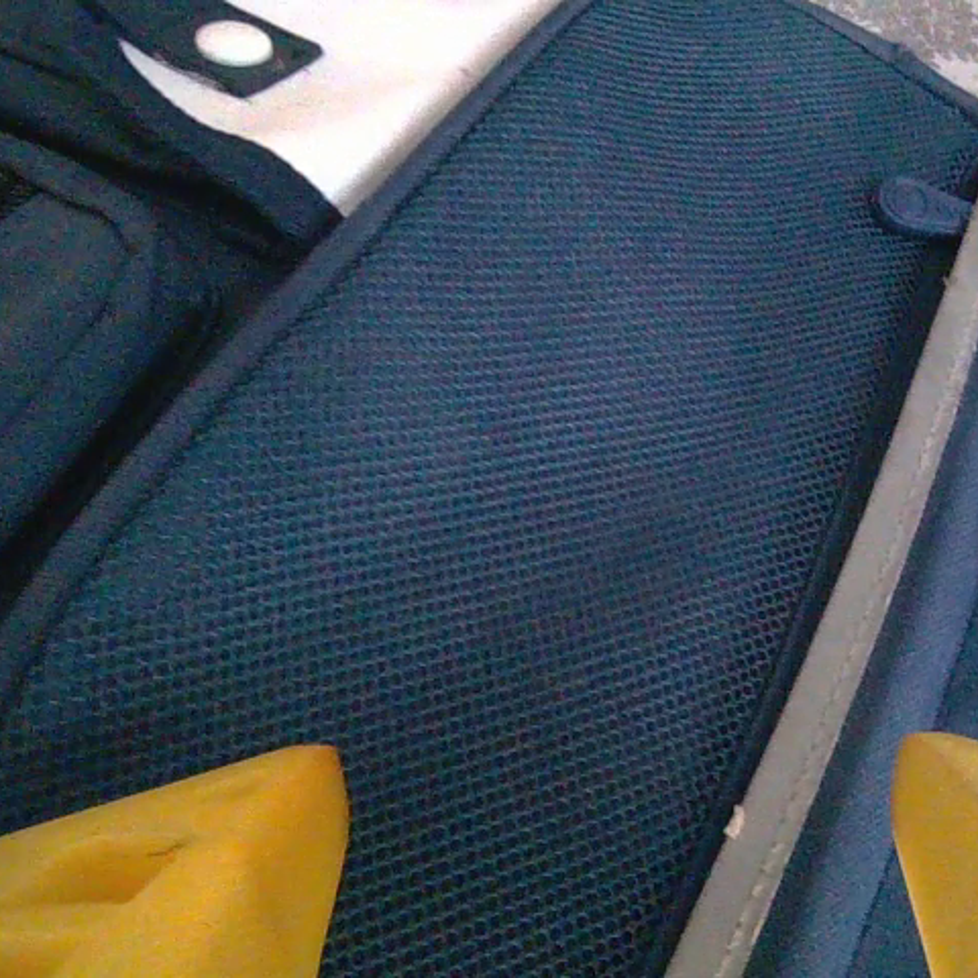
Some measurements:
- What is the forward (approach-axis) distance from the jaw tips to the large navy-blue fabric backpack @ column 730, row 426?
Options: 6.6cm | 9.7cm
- 6.6cm
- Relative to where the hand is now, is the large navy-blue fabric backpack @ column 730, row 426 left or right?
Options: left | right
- right
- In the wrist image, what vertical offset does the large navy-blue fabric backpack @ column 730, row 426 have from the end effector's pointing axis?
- 1.9cm up
